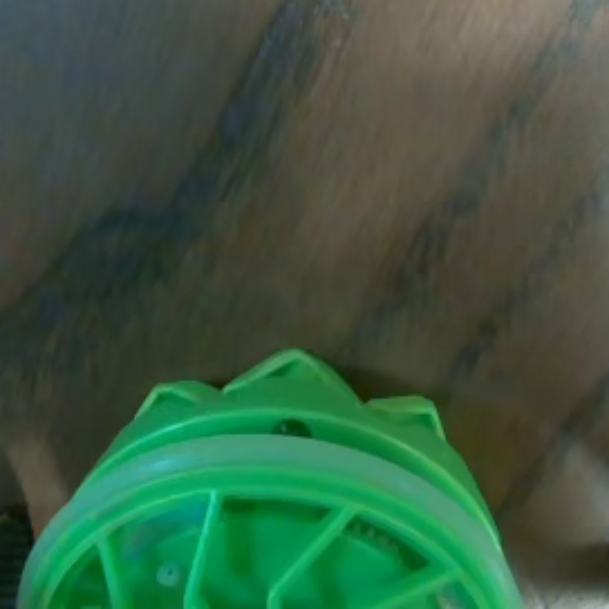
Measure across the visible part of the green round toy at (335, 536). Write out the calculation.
Actual size ≈ 4.3 cm
Edges: (41, 536), (495, 536)
Size in the image = 495 - 41 = 454 px
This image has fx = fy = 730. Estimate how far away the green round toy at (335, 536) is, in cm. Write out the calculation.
Distance from the camera = focal length · actual size / size in the image = 730 · 4.3 / 454 = 6.9 cm
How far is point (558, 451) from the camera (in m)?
0.088
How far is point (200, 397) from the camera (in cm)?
8.0
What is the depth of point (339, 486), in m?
0.065
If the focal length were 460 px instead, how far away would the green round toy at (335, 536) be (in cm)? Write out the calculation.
Distance from the camera = focal length · actual size / size in the image = 460 · 4.3 / 454 = 4.4 cm
